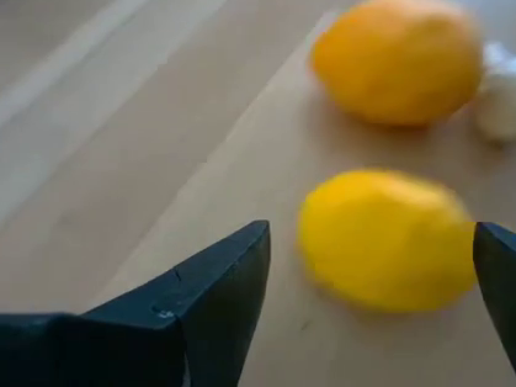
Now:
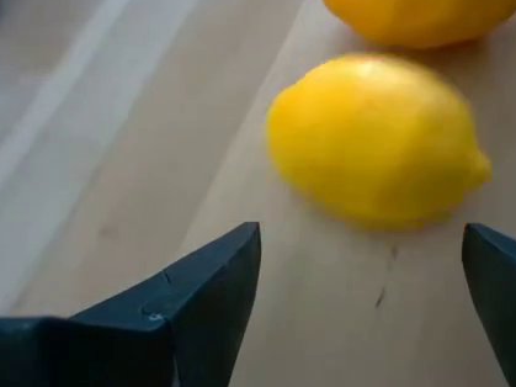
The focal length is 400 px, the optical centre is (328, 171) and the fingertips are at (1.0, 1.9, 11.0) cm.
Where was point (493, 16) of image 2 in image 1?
[439, 115]
